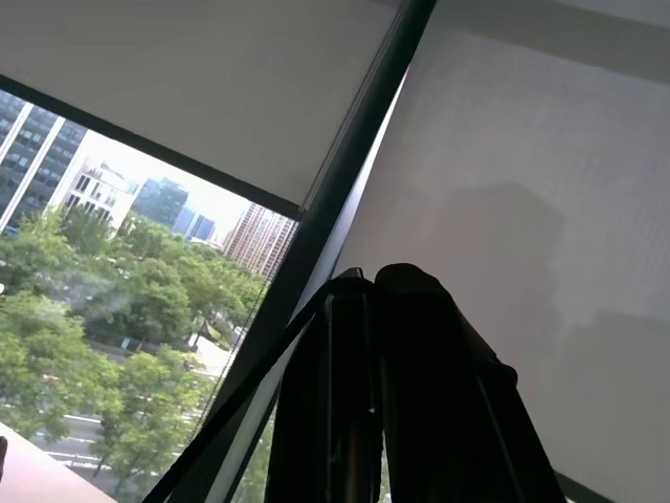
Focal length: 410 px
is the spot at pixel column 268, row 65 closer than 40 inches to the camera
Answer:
yep
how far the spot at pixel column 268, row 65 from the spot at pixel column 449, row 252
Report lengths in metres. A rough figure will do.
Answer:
0.39
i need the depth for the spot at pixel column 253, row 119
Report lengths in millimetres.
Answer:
633
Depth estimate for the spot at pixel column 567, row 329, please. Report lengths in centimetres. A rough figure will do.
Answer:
55
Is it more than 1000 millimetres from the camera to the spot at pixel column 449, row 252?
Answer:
nope
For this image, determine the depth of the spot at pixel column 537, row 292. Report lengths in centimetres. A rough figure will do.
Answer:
56
